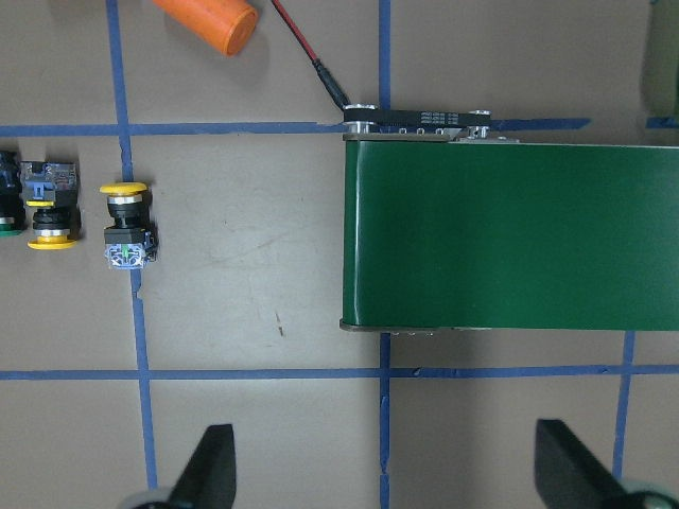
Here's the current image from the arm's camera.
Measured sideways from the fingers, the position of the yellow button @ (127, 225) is 20.6 centimetres left.
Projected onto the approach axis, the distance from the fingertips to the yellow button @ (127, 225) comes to 28.5 centimetres.
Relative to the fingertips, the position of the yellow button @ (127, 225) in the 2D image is higher.
